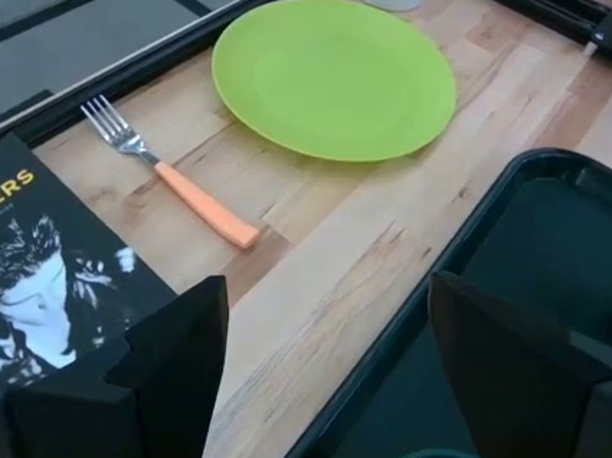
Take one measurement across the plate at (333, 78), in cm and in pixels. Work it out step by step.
Actual span ~ 25.4 cm
Edge pixels: (213, 79), (452, 79)
Span in pixels = 452 - 213 = 239 px
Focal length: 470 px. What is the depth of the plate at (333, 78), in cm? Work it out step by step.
Depth = focal length * actual span / span in pixels = 470 * 25.4 / 239 = 49.9 cm
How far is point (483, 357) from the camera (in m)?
0.08
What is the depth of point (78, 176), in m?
0.40
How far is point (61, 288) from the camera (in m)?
0.32
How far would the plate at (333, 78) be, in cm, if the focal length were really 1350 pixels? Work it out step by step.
Depth = focal length * actual span / span in pixels = 1350 * 25.4 / 239 = 143.5 cm
